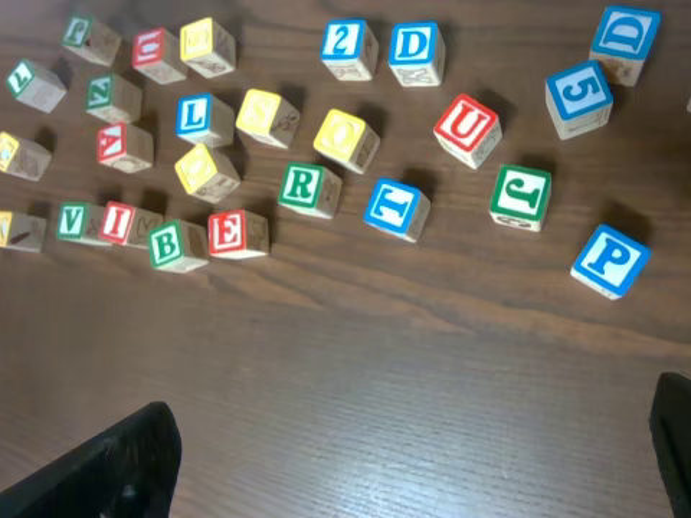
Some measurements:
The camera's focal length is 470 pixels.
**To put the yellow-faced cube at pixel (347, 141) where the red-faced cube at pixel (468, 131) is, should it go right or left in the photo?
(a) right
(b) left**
(a) right

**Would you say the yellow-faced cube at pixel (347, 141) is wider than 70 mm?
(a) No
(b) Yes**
(a) No

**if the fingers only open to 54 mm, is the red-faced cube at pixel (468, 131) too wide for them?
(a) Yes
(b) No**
(b) No

